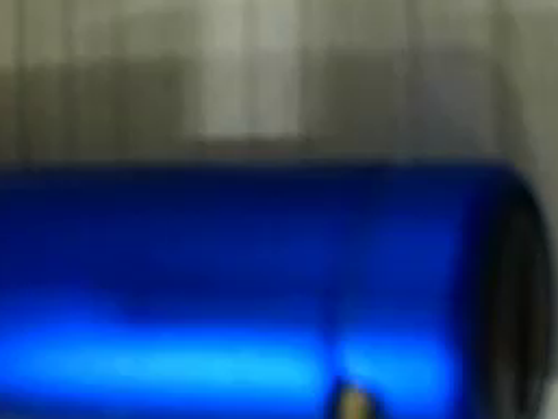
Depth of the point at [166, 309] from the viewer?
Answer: Looks like 50 mm.
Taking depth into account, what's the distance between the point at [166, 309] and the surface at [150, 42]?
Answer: Straight line: 17 mm.
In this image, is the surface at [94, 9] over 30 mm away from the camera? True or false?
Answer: true
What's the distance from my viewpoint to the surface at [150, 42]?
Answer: Somewhere near 62 mm.
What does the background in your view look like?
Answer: It is a blurry greyish-beige surface with faint lines and a lighter patch.
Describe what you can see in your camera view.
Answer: A shiny blue cylindrical object with a dark right end fills the lower part of the view, in front of a blurry greyish-beige background.
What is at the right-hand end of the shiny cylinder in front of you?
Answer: A dark, round end or opening
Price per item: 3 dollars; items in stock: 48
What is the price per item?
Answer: 3 dollars
